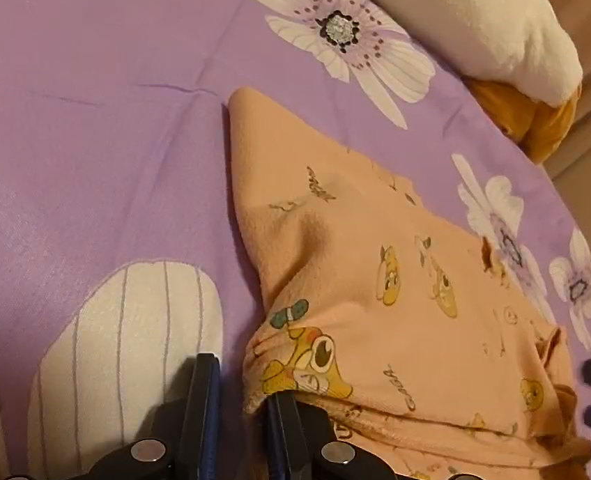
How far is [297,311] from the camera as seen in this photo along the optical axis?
12.5 cm

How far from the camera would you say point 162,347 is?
0.338ft

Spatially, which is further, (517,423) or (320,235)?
(517,423)

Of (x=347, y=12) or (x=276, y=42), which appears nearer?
(x=276, y=42)

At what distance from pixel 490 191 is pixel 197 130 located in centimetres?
44.6

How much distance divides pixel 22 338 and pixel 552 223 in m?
0.667

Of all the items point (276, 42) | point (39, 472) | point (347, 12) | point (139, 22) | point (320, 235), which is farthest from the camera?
point (347, 12)

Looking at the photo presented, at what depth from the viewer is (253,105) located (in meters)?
0.184

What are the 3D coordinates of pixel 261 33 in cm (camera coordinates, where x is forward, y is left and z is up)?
(28.5, 2.1, 14.9)

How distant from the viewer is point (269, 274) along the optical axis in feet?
0.447

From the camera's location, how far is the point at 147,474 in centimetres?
6.7

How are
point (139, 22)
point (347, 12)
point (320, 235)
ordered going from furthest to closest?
point (347, 12)
point (139, 22)
point (320, 235)

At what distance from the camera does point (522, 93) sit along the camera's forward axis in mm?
507

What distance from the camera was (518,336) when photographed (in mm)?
265

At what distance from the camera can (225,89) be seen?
7.94 inches

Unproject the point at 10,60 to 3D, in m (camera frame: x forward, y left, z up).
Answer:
(0.118, 0.097, 0.065)

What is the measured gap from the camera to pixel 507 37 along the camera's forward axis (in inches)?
16.86

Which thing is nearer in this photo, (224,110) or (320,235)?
(320,235)

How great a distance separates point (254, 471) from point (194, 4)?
265 mm

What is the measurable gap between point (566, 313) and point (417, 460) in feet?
1.834

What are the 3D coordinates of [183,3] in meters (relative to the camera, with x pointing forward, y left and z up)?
(0.237, 0.065, 0.151)

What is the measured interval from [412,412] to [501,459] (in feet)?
0.284

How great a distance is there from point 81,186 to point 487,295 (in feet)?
0.811
